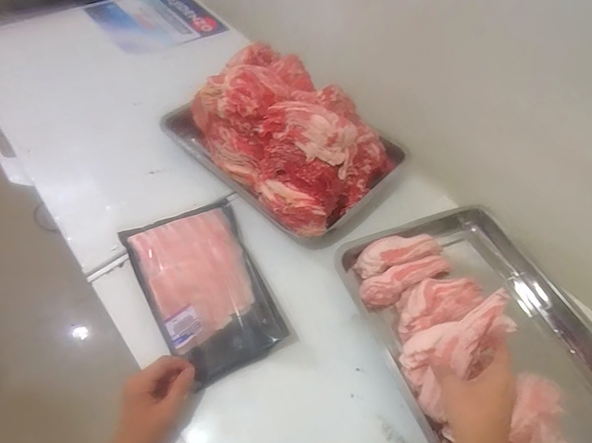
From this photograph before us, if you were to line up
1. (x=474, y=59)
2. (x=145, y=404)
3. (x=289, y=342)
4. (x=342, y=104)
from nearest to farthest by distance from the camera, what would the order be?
1. (x=145, y=404)
2. (x=289, y=342)
3. (x=342, y=104)
4. (x=474, y=59)

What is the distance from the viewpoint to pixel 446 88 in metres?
1.045

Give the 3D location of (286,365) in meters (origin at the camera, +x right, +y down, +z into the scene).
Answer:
(-0.014, 0.218, 0.564)

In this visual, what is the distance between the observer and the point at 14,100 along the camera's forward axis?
1105mm

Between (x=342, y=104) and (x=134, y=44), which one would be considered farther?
(x=134, y=44)

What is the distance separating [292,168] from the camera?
637mm

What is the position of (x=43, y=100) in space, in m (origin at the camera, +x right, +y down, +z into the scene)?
(-0.748, -0.358, 1.108)

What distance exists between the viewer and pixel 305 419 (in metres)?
0.530

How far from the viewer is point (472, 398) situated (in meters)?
0.424

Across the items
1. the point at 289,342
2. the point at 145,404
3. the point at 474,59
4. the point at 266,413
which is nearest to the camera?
the point at 145,404

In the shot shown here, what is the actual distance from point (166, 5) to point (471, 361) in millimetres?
1257

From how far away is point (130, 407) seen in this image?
47.3 cm

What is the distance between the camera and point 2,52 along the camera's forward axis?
0.997 meters

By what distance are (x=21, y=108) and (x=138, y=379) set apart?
3.378 feet

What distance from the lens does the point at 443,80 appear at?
105.1cm

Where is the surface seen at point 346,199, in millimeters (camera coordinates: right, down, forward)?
(91, -40, 678)

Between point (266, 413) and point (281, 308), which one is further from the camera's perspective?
point (281, 308)

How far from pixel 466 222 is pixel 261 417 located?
0.506 metres

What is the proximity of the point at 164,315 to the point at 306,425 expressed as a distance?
262 mm

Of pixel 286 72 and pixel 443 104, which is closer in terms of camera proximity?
pixel 286 72

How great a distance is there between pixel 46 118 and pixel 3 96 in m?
0.112

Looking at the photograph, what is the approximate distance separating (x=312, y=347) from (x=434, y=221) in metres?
0.318

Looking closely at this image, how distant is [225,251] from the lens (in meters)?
0.631
